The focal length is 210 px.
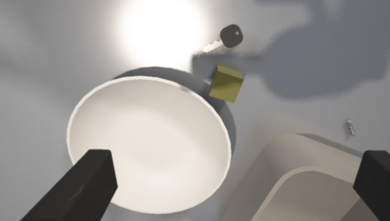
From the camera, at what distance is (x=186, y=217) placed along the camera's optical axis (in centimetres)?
31.8

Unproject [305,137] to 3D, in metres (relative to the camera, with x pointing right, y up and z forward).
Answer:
(0.133, -0.032, 0.244)

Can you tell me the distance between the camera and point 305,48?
0.667ft

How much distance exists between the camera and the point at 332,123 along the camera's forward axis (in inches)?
9.31

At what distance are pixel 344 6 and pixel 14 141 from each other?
1.312 feet

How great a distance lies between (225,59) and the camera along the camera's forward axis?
0.216 metres

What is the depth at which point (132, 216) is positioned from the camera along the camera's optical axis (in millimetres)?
325

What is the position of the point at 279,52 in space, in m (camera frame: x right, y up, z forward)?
(0.088, 0.060, 0.208)

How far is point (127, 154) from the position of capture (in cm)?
27.3

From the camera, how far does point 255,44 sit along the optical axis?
0.206 m

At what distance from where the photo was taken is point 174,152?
0.875 ft

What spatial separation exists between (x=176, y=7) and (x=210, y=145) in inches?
6.00

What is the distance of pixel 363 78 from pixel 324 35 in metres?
0.067

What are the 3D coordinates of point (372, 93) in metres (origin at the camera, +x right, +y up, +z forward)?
(0.197, 0.019, 0.217)

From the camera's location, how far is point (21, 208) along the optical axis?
334mm
